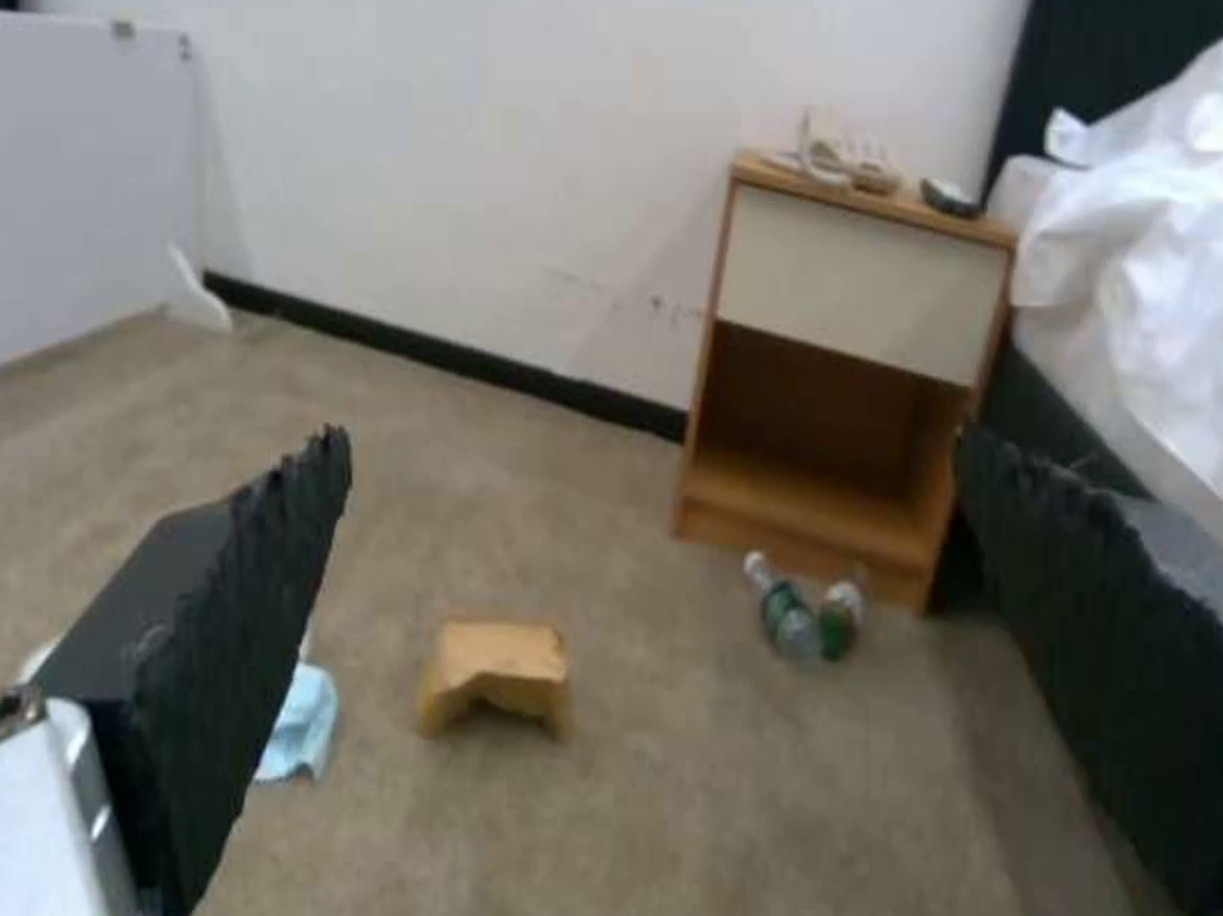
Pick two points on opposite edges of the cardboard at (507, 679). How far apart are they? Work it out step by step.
Actual size ≈ 14.9 cm
Endpoints: (423, 678), (569, 680)
Size in the image = √((569 - 423)² + (680 - 678)²) = 146 px
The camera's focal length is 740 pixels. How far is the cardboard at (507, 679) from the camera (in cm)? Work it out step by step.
Distance = focal length · actual size / size in the image = 740 · 14.9 / 146 = 75.5 cm
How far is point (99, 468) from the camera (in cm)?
103.3
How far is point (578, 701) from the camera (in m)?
0.847
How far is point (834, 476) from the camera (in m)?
1.254
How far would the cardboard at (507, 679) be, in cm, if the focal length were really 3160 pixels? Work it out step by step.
Distance = focal length · actual size / size in the image = 3160 · 14.9 / 146 = 322.5 cm
